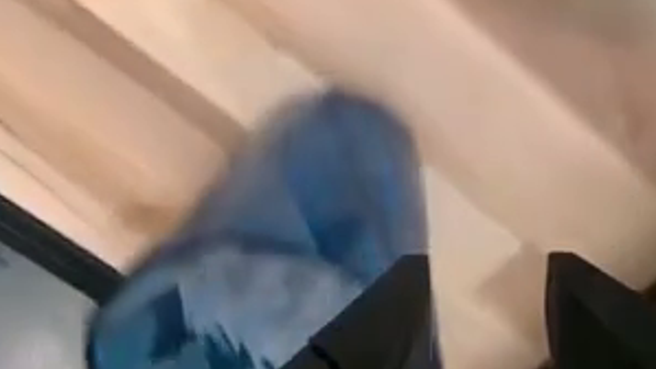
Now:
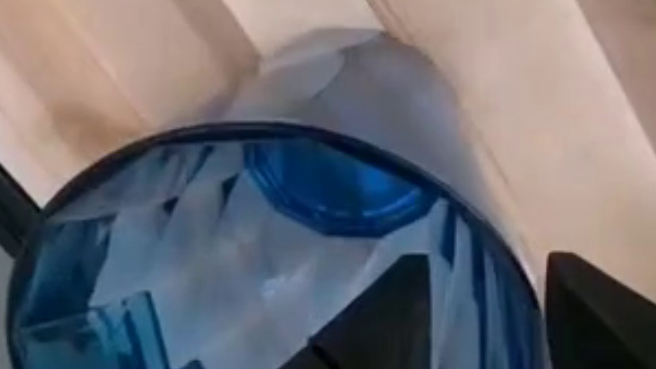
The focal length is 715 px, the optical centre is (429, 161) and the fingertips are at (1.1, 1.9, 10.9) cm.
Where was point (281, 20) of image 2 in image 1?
[253, 102]
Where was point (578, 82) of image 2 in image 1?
[499, 86]
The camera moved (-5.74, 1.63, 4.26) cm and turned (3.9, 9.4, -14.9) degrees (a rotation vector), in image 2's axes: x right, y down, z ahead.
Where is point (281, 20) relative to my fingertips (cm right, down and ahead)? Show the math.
Same point in image 1: (253, 102)
Lens distortion: small
With the camera's turn undone = (253, 102) rotated by (-3.9, -9.4, 14.9) degrees = (141, 87)
Shift in x = 141 - 281 = -140 px
Pixels from centre = 141 - 429 = -288 px
Depth = (focal length * move right - pixels from centre * move ahead) / shift = (715 * (-5.74) - (-288) * 4.26) / (-140) = (-4104.1 - (-1226.88)) / (-140) = -2877.22 / (-140) = 20.6 cm
Right of the camera = (x - centre x) * depth / focal length = (281 - 429) * 20.6 / 715 = -4.3 cm
Down from the camera = (y - centre y) * depth / focal length = (20 - 161) * 20.6 / 715 = -4.1 cm
From the fingertips = (right, down, depth) - fingertips = (-4.3, -4.1, 20.6) - (1.1, 1.9, 10.9) = (-5.4, -6.0, 9.7) cm
Would the fingertips close on that exact spot? no
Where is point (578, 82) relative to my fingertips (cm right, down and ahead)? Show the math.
Same point in image 1: (499, 86)
Lens distortion: small
With the camera's turn undone = (499, 86) rotated by (-3.9, -9.4, 14.9) degrees = (393, 140)
Shift in x = 393 - 578 = -185 px
Pixels from centre = 393 - 429 = -36 px
Depth = (focal length * move right - pixels from centre * move ahead) / shift = (715 * (-5.74) - (-36) * 4.26) / (-185) = (-4104.1 - (-153.36)) / (-185) = -3950.74 / (-185) = 21.4 cm
Right of the camera = (x - centre x) * depth / focal length = (578 - 429) * 21.4 / 715 = 4.5 cm
Down from the camera = (y - centre y) * depth / focal length = (82 - 161) * 21.4 / 715 = -2.4 cm
From the fingertips = (right, down, depth) - fingertips = (4.5, -2.4, 21.4) - (1.1, 1.9, 10.9) = (3.4, -4.3, 10.5) cm
Would the fingertips close on that exact spot? no
